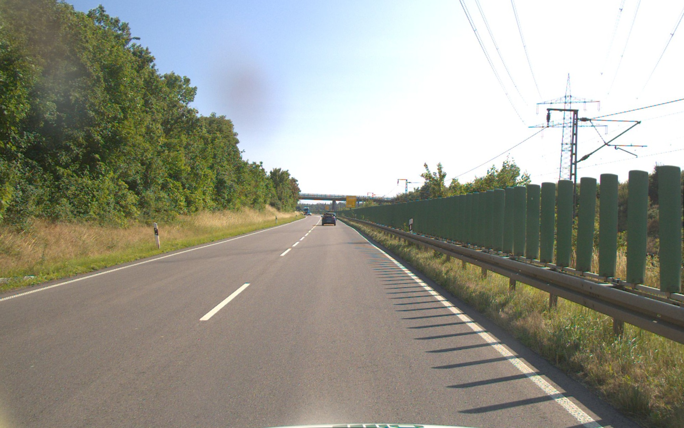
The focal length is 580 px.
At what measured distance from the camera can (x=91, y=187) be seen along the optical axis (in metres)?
23.5

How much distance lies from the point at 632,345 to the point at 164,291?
26.6ft

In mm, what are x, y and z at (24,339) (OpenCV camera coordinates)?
(-3817, 1447, 6781)

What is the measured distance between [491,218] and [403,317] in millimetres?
4723

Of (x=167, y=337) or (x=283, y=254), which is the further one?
(x=283, y=254)

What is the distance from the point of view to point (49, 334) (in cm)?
713

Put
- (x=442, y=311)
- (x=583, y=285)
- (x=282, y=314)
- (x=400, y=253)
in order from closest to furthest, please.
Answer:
(x=583, y=285) < (x=282, y=314) < (x=442, y=311) < (x=400, y=253)

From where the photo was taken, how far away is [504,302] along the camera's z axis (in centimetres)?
935

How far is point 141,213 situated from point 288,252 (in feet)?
43.4

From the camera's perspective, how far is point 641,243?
6.32 m

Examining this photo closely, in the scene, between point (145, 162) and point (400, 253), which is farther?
point (145, 162)

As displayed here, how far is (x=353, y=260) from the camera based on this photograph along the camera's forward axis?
1833 centimetres

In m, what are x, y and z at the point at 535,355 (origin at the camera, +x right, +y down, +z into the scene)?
(2.05, 1.51, 6.30)

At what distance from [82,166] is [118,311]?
59.1 feet

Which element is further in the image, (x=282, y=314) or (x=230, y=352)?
(x=282, y=314)

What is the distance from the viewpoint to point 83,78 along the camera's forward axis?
20.3 metres

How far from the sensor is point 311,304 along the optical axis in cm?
955

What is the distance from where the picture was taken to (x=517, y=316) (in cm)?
811

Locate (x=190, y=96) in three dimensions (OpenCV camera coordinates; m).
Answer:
(-11.78, -8.18, 43.16)

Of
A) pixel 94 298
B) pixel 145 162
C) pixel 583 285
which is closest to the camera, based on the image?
pixel 583 285

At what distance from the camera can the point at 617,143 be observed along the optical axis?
30.0 metres

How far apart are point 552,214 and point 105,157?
819 inches

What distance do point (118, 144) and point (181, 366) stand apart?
21.4m
